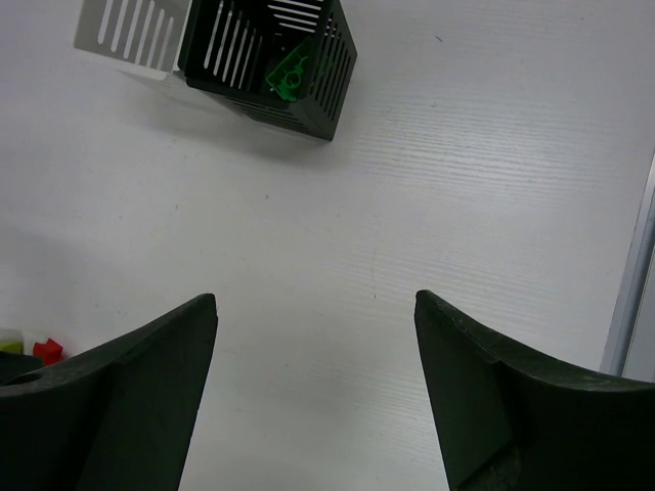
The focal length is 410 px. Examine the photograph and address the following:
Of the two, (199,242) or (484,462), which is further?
(199,242)

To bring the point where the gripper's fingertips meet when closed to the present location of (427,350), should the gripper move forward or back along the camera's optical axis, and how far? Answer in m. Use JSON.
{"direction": "back", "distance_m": 0.019}

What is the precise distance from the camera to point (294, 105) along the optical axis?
0.768 ft

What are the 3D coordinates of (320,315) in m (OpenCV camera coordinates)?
(-0.007, 0.057, 0.344)

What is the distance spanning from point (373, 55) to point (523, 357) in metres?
0.30

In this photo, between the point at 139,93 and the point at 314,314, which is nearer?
the point at 314,314

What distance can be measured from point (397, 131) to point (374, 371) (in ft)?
0.65

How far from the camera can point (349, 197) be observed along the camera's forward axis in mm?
334

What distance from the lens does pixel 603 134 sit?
0.963 feet

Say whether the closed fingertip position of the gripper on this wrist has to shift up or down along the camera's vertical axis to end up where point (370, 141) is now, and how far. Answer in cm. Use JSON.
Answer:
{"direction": "up", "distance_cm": 10.6}

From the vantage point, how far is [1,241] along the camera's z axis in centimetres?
40.9

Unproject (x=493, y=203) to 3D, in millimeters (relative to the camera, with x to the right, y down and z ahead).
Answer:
(127, -35, 311)

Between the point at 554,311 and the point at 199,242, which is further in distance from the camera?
the point at 199,242

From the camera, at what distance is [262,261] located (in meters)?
0.35

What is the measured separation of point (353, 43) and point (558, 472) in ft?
1.00

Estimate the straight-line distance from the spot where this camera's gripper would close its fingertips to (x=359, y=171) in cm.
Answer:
20.2

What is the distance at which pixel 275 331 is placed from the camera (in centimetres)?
35.3

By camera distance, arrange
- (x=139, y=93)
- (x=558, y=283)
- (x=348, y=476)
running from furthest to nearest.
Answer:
(x=139, y=93)
(x=348, y=476)
(x=558, y=283)

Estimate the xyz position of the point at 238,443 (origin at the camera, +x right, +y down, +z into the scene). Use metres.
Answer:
(-0.082, 0.178, 0.366)

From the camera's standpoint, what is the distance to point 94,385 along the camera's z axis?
0.07 metres

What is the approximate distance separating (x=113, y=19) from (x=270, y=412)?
1.088 ft

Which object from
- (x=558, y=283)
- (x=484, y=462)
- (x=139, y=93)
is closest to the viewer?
(x=484, y=462)

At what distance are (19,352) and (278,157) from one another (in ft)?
1.10

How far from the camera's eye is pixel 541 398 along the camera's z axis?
0.198 feet

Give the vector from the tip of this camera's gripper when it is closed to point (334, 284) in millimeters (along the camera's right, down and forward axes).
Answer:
(9, 11, 191)

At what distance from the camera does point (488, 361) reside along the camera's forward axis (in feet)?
0.27

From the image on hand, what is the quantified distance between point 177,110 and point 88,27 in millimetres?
102
